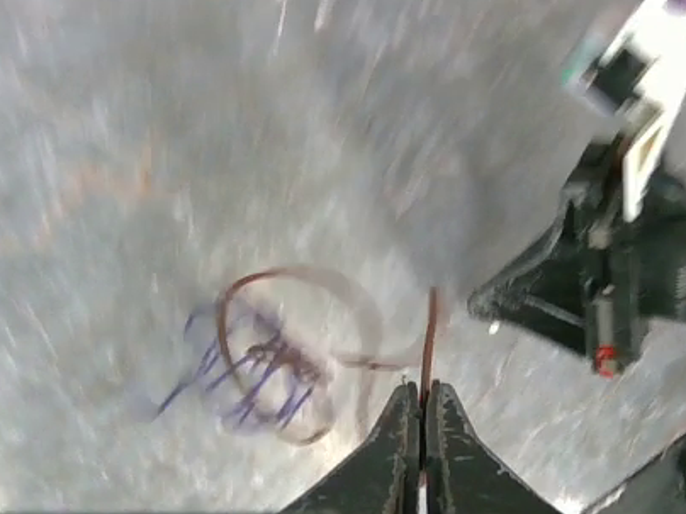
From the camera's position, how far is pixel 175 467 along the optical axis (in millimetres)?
333

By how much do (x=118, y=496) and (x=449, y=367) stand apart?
19.0 centimetres

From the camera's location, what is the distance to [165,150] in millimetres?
341

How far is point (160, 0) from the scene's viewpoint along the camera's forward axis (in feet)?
1.13

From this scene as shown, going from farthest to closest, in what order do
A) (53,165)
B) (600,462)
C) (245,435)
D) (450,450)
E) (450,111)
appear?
1. (600,462)
2. (450,111)
3. (245,435)
4. (53,165)
5. (450,450)

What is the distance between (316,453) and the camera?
1.181ft

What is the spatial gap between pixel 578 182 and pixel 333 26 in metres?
0.17

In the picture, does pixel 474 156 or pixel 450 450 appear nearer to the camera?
pixel 450 450

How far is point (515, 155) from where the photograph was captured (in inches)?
16.46

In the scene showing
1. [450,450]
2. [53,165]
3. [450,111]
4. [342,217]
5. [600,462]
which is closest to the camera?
[450,450]

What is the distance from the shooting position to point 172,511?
0.33 meters

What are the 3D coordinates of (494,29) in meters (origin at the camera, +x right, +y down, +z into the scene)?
(0.095, -0.141, 0.417)

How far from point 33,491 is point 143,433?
0.05 meters

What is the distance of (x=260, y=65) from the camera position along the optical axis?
36.1 centimetres

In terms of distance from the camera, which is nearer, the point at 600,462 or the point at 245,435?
the point at 245,435

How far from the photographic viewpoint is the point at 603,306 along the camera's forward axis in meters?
0.29

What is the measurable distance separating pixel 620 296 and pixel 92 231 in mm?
242

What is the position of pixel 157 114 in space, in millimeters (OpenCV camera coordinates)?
(-88, -68, 340)

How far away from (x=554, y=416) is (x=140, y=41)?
32.3 cm

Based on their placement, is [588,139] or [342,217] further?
[588,139]

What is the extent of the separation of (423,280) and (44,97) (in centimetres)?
20.9

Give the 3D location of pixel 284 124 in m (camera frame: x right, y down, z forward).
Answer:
(-0.029, -0.069, 0.364)

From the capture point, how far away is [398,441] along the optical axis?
106 mm
